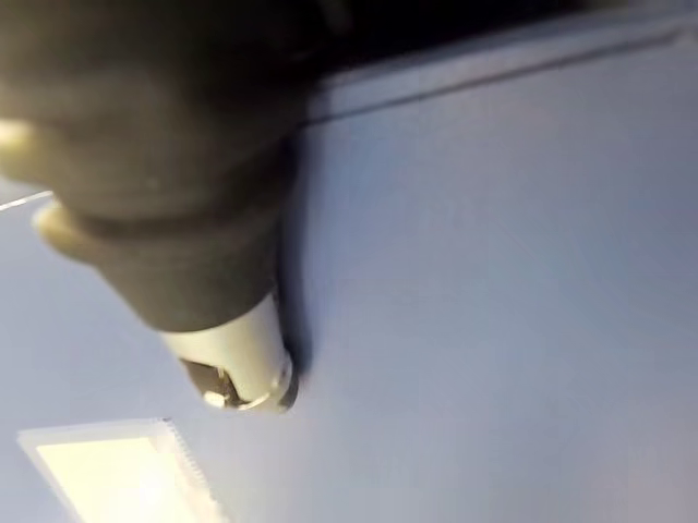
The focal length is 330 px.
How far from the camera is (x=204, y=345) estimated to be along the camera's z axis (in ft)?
0.244

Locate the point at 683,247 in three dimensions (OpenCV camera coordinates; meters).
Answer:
(0.072, -0.005, 0.067)

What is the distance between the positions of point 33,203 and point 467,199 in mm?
117

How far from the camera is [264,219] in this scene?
0.199 ft

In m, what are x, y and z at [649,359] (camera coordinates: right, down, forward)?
(0.073, 0.020, 0.077)

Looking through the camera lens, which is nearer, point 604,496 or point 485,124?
point 485,124

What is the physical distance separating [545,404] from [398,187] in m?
0.072

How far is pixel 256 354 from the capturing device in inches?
3.20

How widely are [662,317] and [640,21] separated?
60mm

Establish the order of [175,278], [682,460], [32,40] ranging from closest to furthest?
[32,40] < [175,278] < [682,460]

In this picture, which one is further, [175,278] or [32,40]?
[175,278]

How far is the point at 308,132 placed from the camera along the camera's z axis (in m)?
0.068

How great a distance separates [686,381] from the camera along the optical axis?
77mm

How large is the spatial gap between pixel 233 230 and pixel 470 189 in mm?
48

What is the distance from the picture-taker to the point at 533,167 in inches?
2.65

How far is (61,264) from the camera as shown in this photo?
9.8 centimetres

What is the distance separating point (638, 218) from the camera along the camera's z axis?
0.232ft

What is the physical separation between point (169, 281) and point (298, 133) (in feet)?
0.128

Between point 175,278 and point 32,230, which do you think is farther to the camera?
point 32,230

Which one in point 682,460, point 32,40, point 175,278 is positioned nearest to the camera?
point 32,40

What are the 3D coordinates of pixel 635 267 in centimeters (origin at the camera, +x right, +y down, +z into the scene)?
(6.4, -0.1, 7.1)

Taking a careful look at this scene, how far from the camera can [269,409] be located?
98 millimetres
